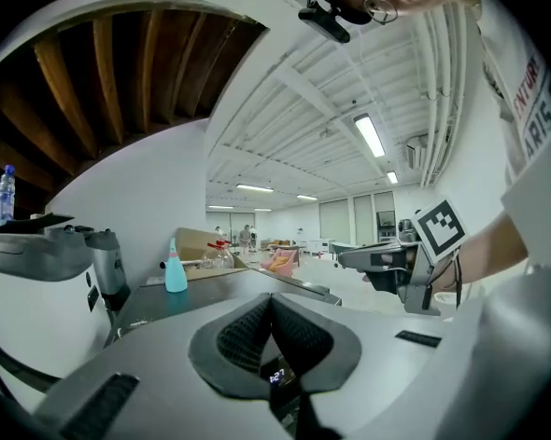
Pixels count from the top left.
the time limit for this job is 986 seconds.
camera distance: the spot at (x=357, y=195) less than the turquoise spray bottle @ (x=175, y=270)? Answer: no
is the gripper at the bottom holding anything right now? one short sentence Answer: it doesn't look like the gripper is holding anything.
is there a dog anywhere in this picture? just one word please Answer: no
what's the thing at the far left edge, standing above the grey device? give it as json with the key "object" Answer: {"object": "clear plastic bottle with a blue cap"}
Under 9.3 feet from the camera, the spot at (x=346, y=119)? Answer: yes
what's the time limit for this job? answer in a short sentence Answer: the time limit is 986 seconds.
